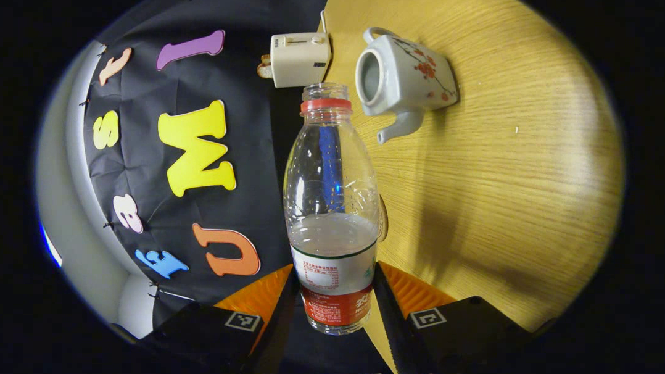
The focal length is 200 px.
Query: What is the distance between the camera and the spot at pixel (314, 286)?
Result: About 4.1 inches.
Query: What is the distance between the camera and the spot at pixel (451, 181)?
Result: About 6.8 inches.
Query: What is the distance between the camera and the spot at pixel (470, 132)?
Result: About 5.4 inches.
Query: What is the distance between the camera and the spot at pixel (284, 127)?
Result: About 23.4 inches.
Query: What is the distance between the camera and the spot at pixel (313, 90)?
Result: About 3.9 inches.
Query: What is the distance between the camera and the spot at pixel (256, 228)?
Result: About 26.6 inches.
